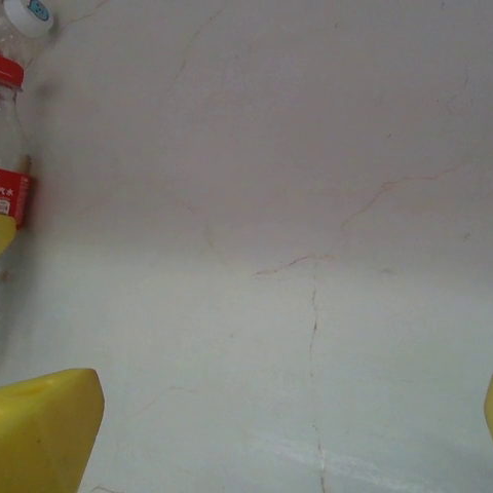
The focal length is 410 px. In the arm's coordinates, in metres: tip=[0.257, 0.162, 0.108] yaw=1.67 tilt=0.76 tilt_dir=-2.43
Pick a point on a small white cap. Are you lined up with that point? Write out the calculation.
Small white cap: pixel (38, 20)
Going straight down, the gripper lands at: (398, 347)
Offset right in the picture ≈ -0.275 m
Offset up in the picture ≈ 0.243 m
Picture right, in the arm's axes = (cos(yaw), sin(yaw)) = (cos(1.67), sin(1.67)) = (-0.099, 0.995)
Picture up, in the arm's axes = (-sin(yaw), cos(yaw)) = (-0.995, -0.099)
Move = offset right × picture right + offset up × picture up = -0.275 × (-0.099, 0.995) + 0.243 × (-0.995, -0.099) = (-0.215, -0.298) m
Goal = tip + move = (0.257, 0.162) + (-0.215, -0.298) = (0.042, -0.136) m
Length of the move = √((-0.215)² + (-0.298)²) = 0.367 m
Lined up (within 0.02 m)? 0.367 ≥ 0.02, so no
